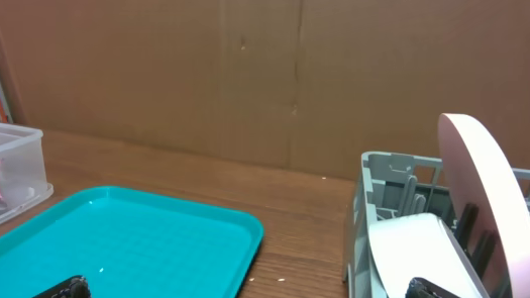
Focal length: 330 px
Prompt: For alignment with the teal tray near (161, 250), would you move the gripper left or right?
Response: left

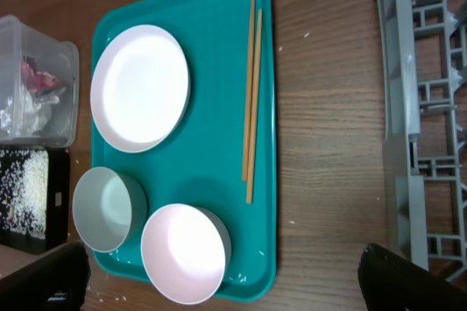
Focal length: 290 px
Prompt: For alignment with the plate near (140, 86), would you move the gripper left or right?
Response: left

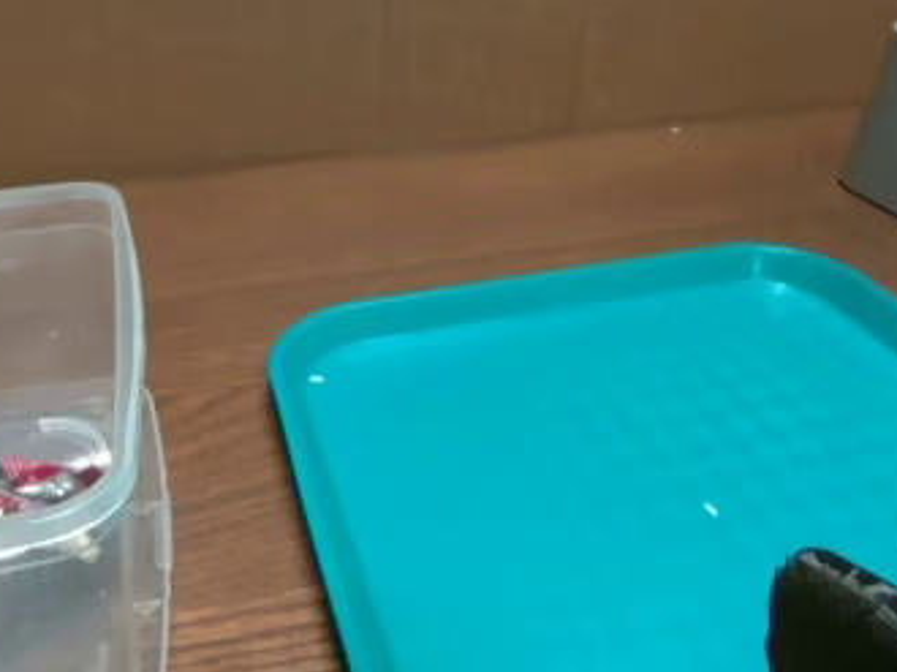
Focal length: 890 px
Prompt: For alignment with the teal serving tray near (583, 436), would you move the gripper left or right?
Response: right

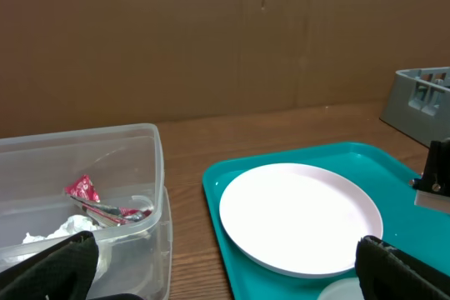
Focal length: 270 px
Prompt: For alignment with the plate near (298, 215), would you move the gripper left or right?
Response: right

